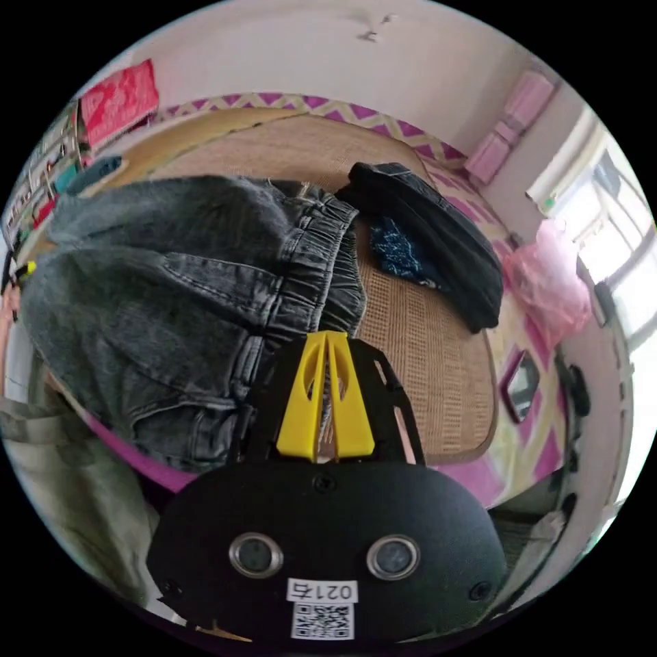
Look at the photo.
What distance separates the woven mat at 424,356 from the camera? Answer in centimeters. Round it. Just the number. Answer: 38
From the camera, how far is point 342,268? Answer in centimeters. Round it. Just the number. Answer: 38
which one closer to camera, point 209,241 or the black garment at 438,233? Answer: point 209,241
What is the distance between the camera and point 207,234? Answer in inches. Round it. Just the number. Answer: 14
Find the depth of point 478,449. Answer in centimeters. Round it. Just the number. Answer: 31
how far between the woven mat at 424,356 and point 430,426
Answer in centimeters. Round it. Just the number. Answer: 14
